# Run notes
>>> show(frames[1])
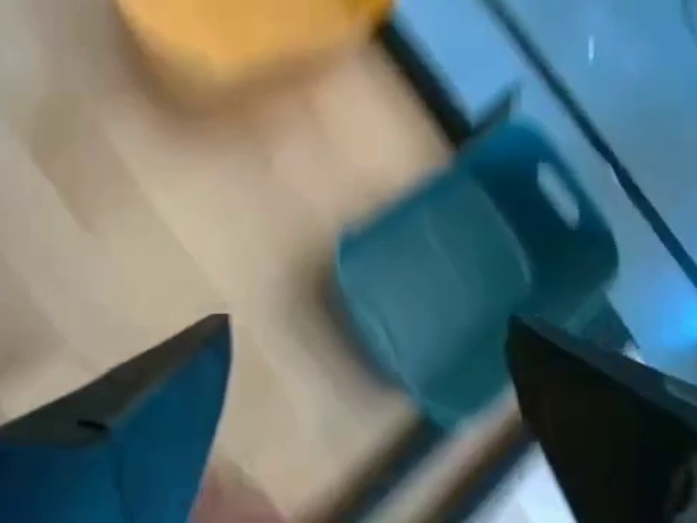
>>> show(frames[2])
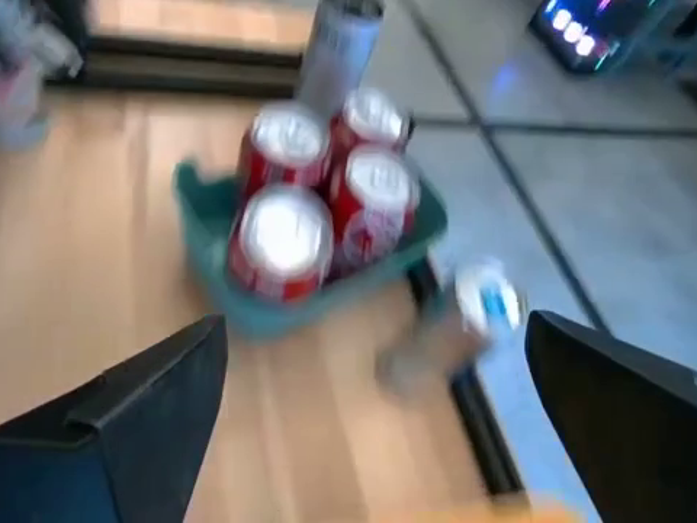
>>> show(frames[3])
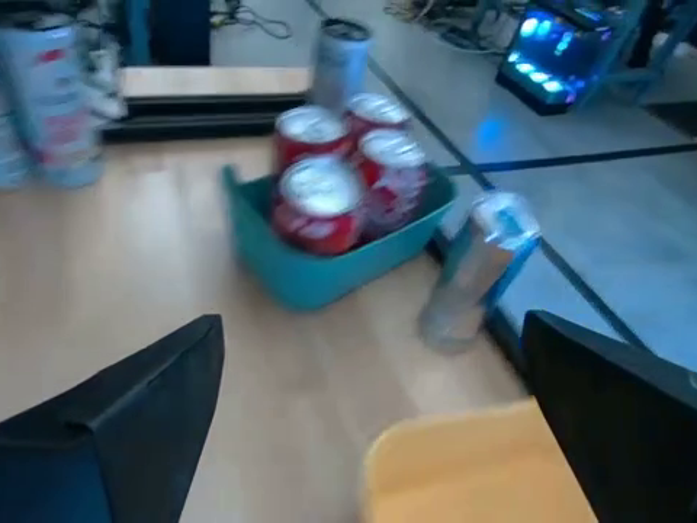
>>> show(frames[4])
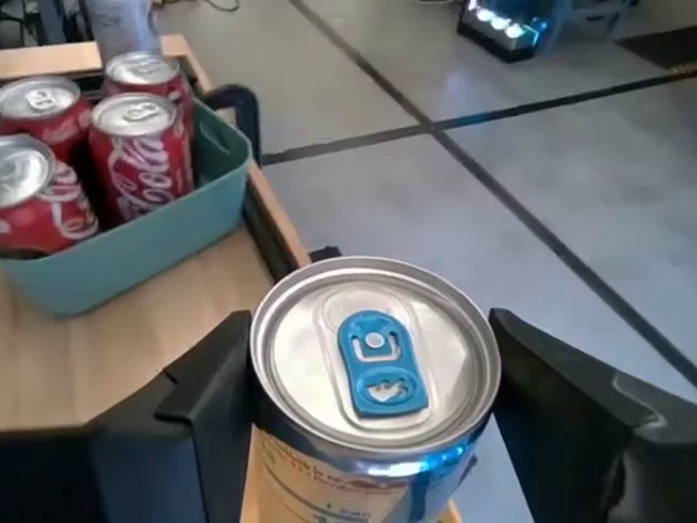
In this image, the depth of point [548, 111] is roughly 245.1 cm.
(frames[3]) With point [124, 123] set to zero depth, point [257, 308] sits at -12.3 cm.
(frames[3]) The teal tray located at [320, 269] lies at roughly 35.5 cm from the camera.
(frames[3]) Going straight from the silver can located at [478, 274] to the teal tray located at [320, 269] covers 11.7 cm.
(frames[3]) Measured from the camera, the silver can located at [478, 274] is 35.0 cm away.
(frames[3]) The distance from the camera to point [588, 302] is 178.6 cm.
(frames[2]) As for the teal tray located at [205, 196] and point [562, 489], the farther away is point [562, 489].
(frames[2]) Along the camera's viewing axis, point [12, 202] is 36.6 cm out.
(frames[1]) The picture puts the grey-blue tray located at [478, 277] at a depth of 40.0 cm.
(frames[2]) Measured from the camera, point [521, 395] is 144.0 cm away.
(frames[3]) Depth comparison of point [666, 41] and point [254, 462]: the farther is point [666, 41].
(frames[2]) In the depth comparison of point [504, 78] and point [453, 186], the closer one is point [453, 186].
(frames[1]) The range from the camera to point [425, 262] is 38.7 cm.
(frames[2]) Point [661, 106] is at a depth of 291.1 cm.
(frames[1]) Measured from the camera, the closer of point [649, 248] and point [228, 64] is point [228, 64].
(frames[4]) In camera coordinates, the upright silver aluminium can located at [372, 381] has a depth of 9.0 cm.
